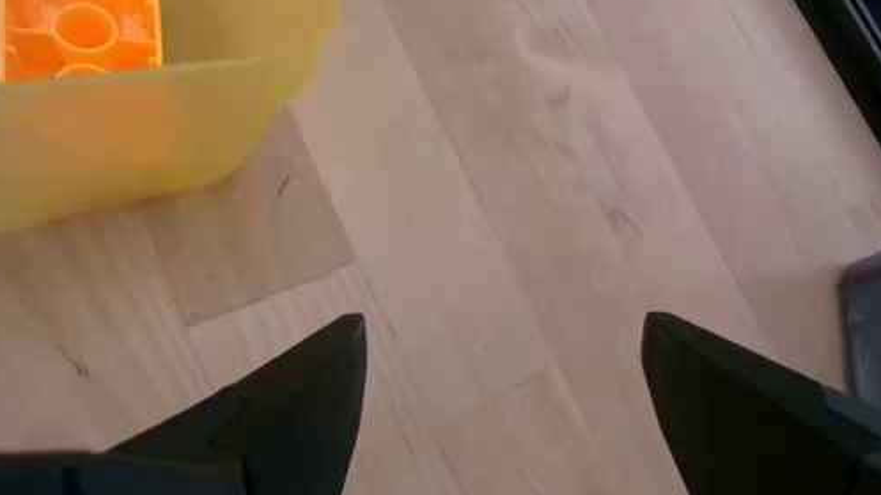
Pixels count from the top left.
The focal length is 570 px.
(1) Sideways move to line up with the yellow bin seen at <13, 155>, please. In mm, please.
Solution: In the left-right direction, the yellow bin seen at <13, 155> is displaced from the claw by 82 millimeters to the left.
